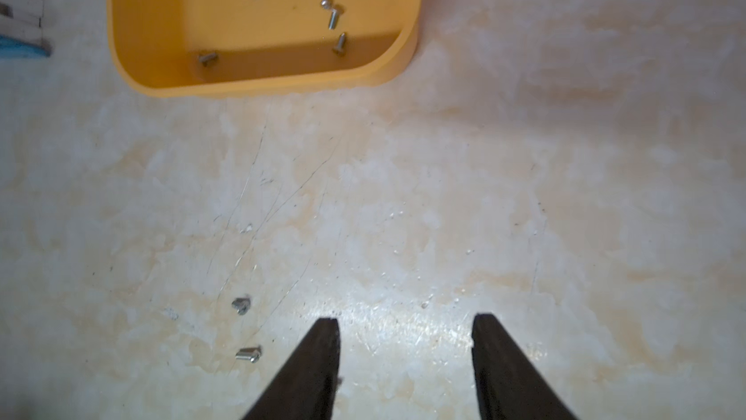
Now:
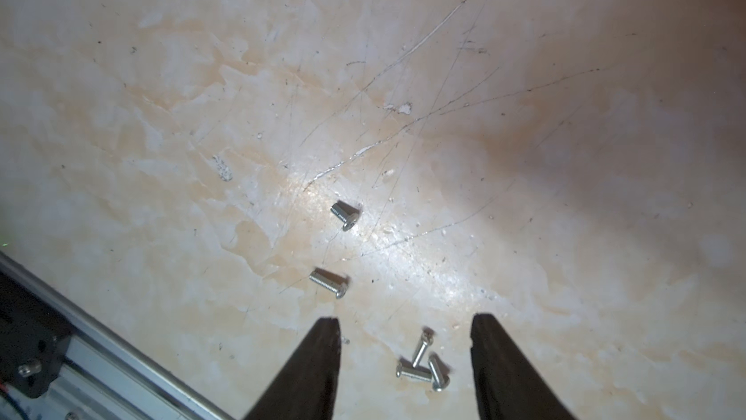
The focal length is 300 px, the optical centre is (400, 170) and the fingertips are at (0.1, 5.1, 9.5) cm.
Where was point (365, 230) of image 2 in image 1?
[256, 309]
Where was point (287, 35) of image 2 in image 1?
[181, 221]
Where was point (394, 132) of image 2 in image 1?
[249, 243]
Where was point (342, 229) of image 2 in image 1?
[244, 315]
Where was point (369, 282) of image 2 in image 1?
[271, 342]
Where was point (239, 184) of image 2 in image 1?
[183, 317]
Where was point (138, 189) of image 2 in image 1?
[130, 352]
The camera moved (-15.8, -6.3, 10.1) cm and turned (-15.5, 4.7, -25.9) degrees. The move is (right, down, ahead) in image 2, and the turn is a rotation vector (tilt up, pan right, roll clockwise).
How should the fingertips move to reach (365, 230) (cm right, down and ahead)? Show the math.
Match in image 1: (256, 309)
Lens distortion: small
Without the rotation = (256, 309) rotated by (15.5, -4.7, 25.9) degrees = (205, 147)
Shift in x = 205 − 365 = -160 px
Pixels from centre = 205 − 400 = -195 px
Depth = (focal length × move right − pixels from centre × move ahead) ÷ shift = (300 × (-15.8) − (-195) × 10.1) ÷ (-160) = (-4740 − (-1969.5)) ÷ (-160) = -2770.5 ÷ (-160) = 17.3 cm
Right of the camera ≈ -2.0 cm
Down from the camera ≈ 3.2 cm
From the fingertips = (right, down, depth) − fingertips = (-2.0, 3.2, 17.3) − (0.1, 5.1, 9.5) = (-2.1, -1.9, 7.8) cm
Between the fingers? no
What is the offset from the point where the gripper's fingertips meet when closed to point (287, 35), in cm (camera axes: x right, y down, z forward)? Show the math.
Match in image 1: (181, 221)
Lens distortion: small
Without the rotation = (181, 221) rotated by (15.5, -4.7, 25.9) degrees = (151, 25)
Shift in x = 151 − 287 = -136 px
Pixels from centre = 151 − 400 = -249 px
Depth = (focal length × move right − pixels from centre × move ahead) ÷ shift = (300 × (-15.8) − (-249) × 10.1) ÷ (-136) = (-4740 − (-2514.9)) ÷ (-136) = -2225.1 ÷ (-136) = 16.4 cm
Right of the camera ≈ -6.2 cm
Down from the camera ≈ -6.9 cm
From the fingertips = (right, down, depth) − fingertips = (-6.2, -6.9, 16.4) − (0.1, 5.1, 9.5) = (-6.3, -12.0, 6.9) cm
Between the fingers? no
